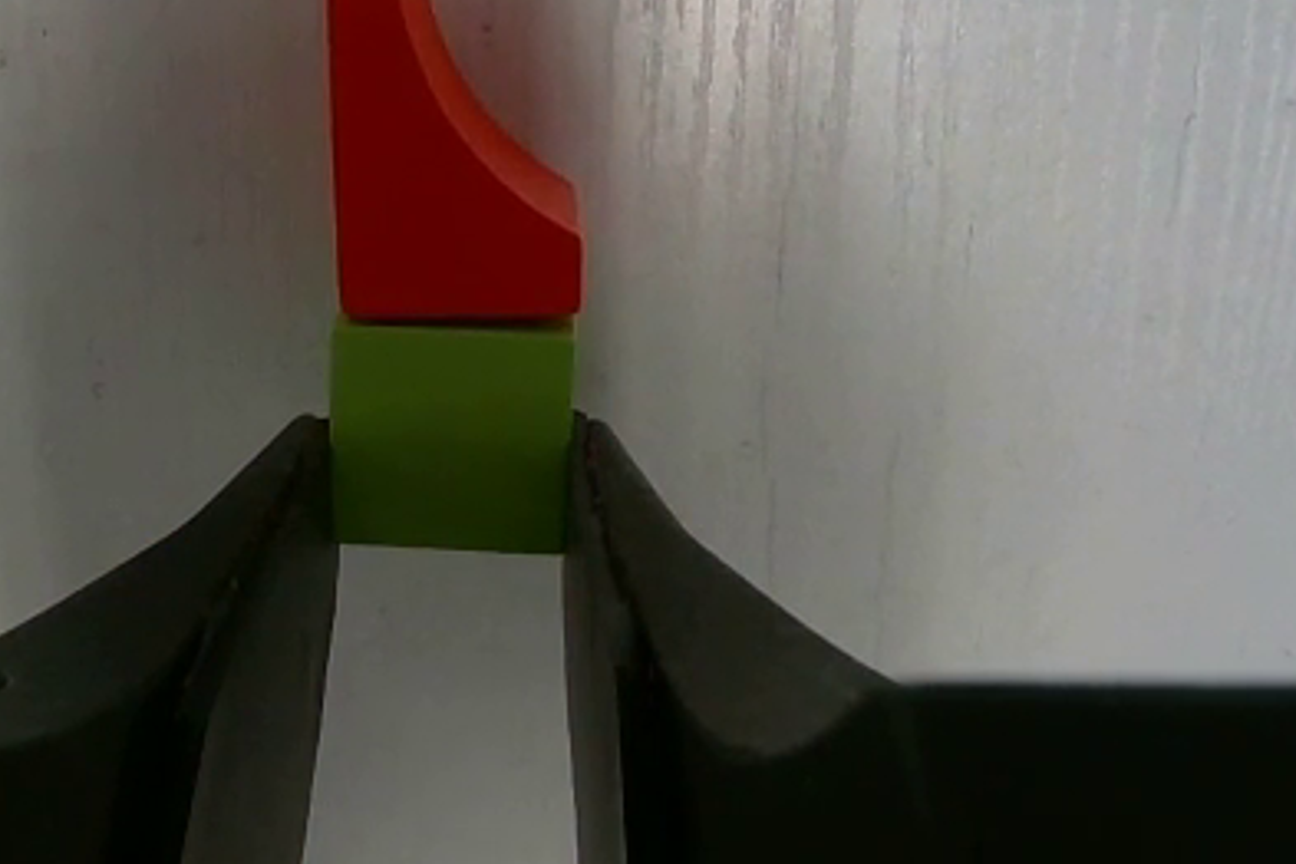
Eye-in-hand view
<question>How far should the jaws open to grab the lime-green cube at (453, 417)?
A) 25 millimetres
B) 52 millimetres</question>
<answer>A</answer>
<question>Tell me how far into the scene the lime-green cube at (453, 417) sits, measured from the camera.
A) 134 millimetres
B) 610 millimetres
C) 286 millimetres</question>
<answer>A</answer>
